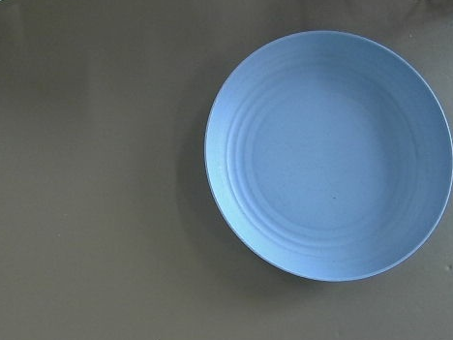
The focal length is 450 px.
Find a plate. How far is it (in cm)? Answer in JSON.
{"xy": [329, 145], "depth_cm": 42.2}
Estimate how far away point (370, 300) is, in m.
0.412
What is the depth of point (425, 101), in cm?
41.4
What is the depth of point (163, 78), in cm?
41.3
